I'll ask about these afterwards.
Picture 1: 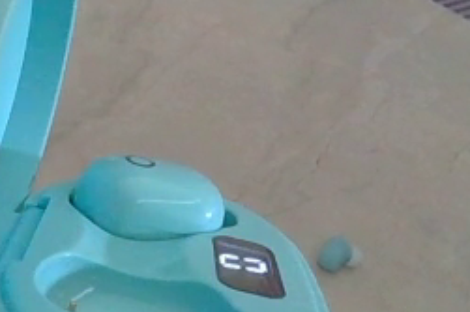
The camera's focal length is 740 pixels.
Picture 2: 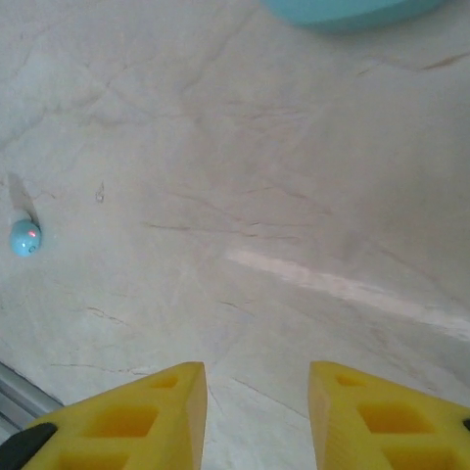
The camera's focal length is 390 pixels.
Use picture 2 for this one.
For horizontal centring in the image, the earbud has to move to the right.
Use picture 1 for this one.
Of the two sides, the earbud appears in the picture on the left.
